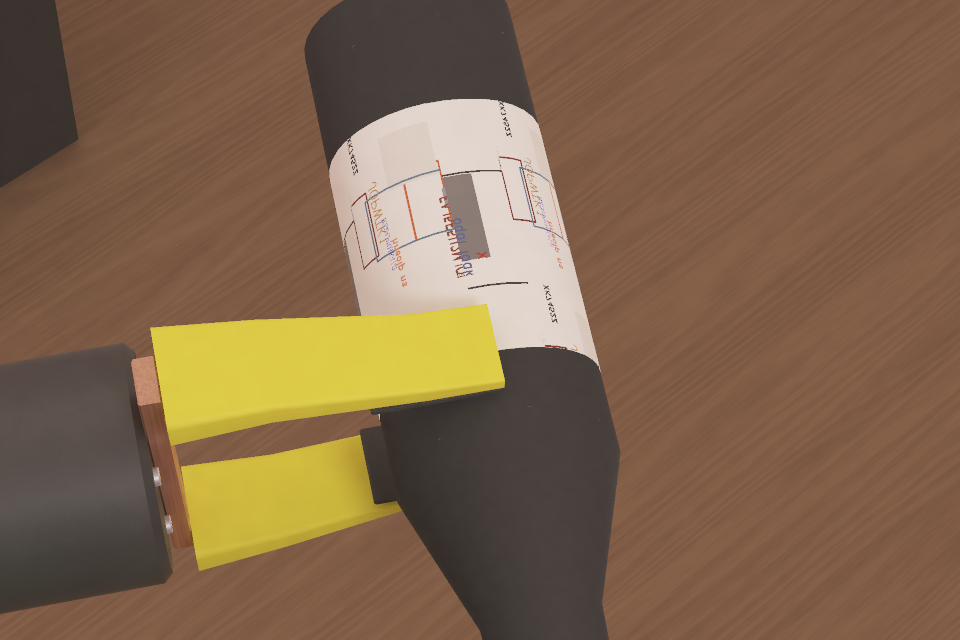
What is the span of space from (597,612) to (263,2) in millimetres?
1830

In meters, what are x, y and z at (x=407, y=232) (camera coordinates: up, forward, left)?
(0.023, 0.639, 0.019)

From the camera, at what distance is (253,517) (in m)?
0.673

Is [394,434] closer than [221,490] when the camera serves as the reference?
Yes

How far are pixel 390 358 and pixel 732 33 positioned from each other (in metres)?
1.808

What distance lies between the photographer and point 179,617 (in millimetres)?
1960

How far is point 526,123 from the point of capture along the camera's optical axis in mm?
664

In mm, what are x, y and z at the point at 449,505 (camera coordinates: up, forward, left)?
(-47, 615, 8)

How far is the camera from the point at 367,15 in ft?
2.187

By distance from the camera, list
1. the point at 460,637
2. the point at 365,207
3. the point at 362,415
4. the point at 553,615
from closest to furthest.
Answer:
the point at 553,615 → the point at 365,207 → the point at 460,637 → the point at 362,415

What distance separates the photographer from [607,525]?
0.625 meters

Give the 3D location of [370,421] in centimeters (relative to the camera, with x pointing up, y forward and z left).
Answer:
(-8.7, 208.2, 9.4)

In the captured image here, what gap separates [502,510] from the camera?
61.0 centimetres

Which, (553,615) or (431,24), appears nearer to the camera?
(553,615)

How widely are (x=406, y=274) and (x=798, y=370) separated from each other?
1.517m

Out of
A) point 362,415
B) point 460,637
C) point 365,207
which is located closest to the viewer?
point 365,207

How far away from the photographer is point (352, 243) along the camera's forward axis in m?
0.656

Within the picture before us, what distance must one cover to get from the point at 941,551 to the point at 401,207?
56.83 inches

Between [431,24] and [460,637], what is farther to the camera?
[460,637]

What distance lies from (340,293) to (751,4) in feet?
1.761

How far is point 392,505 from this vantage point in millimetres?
671

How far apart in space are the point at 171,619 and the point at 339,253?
40.1 centimetres

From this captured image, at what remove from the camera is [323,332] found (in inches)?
23.85
